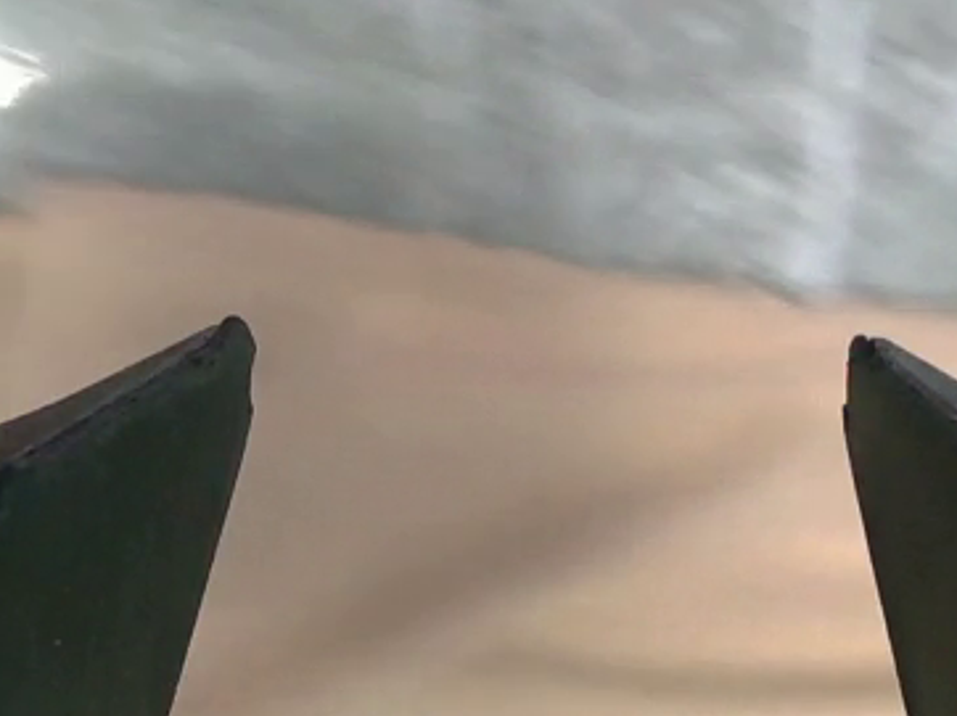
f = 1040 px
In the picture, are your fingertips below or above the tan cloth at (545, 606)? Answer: above
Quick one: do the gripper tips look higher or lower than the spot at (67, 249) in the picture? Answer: lower
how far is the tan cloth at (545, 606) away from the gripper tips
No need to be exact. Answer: 16 centimeters
